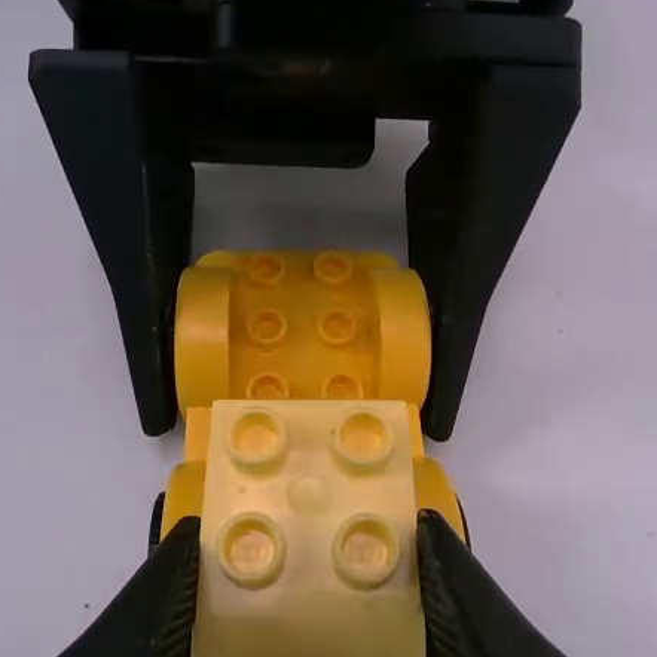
The depth of the paler yellow block at pixel (309,593) is 8.2 cm.
